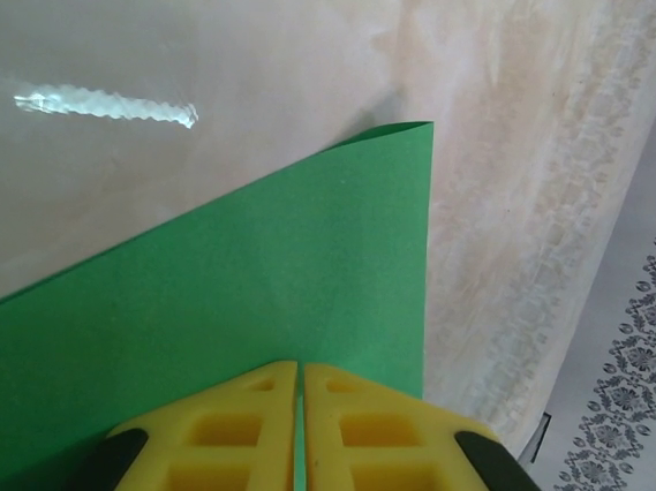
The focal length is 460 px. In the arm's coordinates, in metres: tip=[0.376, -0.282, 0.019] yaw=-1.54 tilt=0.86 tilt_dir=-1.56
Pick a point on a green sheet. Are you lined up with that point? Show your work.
Green sheet: at (300, 266)
Going straight down, the gripper lands at: (292, 378)
Gap right in the picture ≈ 0.001 m
Gap up in the picture ≈ 0.028 m
Picture right, in the arm's axes = (cos(yaw), sin(yaw)) = (cos(-1.54), sin(-1.54)) = (0.031, -1.000)
Picture up, in the arm's axes = (-sin(yaw), cos(yaw)) = (1.000, 0.031)
Move = gap right × picture right + gap up × picture up = 0.001 × (0.031, -1.000) + 0.028 × (1.000, 0.031) = (0.028, 0.000) m
New position = tip + move = (0.376, -0.282) + (0.028, 0.000) = (0.404, -0.282) m
Distance to move = √(0.028² + 0.000²) = 0.028 m
Lined up (within 0.02 m)? 0.028 ≥ 0.02, so no
